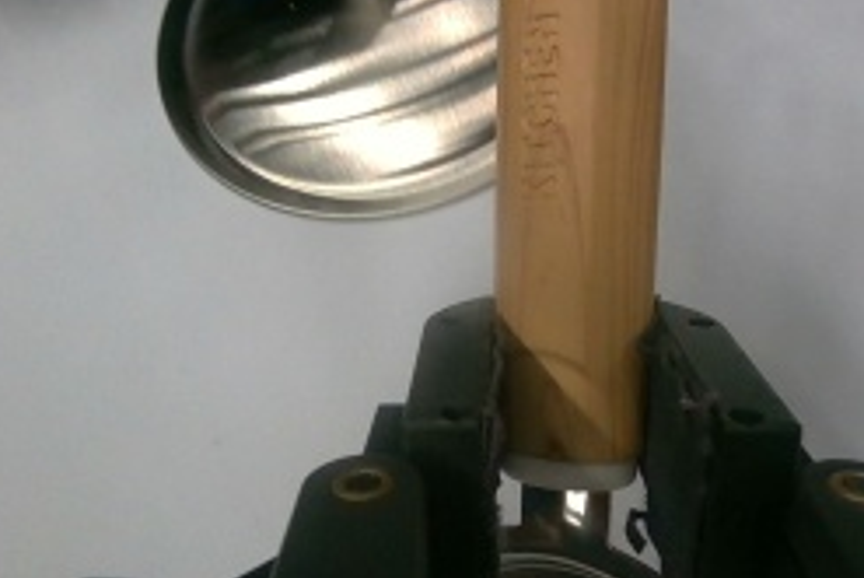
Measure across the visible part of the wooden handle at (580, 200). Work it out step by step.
Actual size ≈ 2.0 cm
Edge pixels: (499, 198), (656, 202)
Size in pixels = √((656 - 499)² + (202 - 198)²) = 157 px
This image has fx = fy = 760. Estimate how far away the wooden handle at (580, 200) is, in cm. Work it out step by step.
Depth = focal length · actual size / size in pixels = 760 · 2.0 / 157 = 9.7 cm
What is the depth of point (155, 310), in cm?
21.4
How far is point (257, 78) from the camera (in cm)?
23.3
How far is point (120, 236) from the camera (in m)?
0.224
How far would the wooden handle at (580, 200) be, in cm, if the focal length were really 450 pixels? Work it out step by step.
Depth = focal length · actual size / size in pixels = 450 · 2.0 / 157 = 5.7 cm
